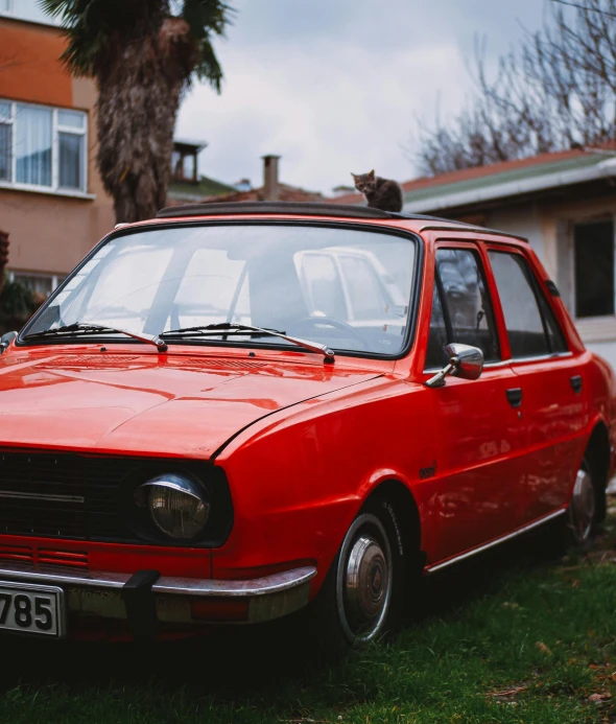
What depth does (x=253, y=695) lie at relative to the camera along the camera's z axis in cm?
380

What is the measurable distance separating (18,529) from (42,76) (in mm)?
19833

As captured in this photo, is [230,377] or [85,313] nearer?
[230,377]

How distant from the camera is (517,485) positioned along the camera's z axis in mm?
5449

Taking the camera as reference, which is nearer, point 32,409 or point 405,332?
point 32,409

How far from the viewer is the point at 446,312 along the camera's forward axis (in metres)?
5.06

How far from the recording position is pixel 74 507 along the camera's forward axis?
141 inches

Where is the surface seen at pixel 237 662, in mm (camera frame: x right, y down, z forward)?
(-246, 1048, 4109)

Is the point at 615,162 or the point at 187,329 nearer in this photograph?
the point at 187,329

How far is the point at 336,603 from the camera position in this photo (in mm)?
3908

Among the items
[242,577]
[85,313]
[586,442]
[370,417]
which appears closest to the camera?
[242,577]

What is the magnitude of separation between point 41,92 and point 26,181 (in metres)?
1.68

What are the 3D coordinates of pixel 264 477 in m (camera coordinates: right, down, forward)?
(-0.13, 0.35, 3.54)

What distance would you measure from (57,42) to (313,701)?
20465 mm

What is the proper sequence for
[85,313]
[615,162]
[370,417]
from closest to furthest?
[370,417] < [85,313] < [615,162]

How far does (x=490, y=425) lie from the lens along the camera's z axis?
516 centimetres

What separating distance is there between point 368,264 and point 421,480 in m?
1.02

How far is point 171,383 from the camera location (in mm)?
4016

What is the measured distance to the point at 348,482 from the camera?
393 centimetres

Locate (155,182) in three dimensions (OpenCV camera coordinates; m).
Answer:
(-1.96, -2.30, 15.12)

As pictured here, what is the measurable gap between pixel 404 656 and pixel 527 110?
29.4 m

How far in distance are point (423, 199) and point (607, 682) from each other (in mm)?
13338

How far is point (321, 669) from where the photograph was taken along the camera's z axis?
3.98 m
